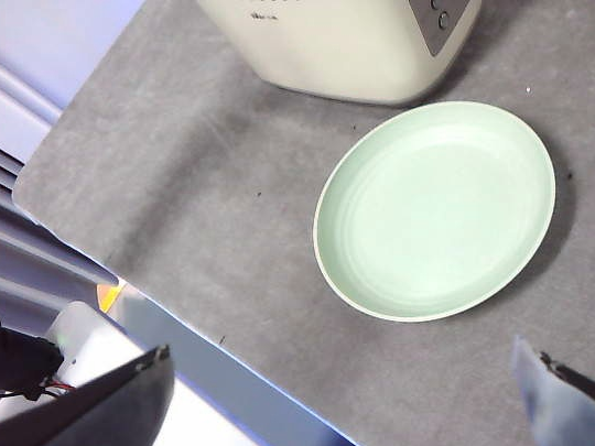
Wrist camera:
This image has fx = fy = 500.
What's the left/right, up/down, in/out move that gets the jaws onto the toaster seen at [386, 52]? Approximately 0.031 metres to the right, 0.086 metres up and 0.327 metres forward.
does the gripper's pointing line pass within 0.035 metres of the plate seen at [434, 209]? No.
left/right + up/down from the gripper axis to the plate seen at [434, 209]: The alignment correction needed for the plate seen at [434, 209] in the gripper's own frame is 0.072 metres to the right and 0.036 metres down.
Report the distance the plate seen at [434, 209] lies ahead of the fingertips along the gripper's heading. I'd say 0.285 metres.
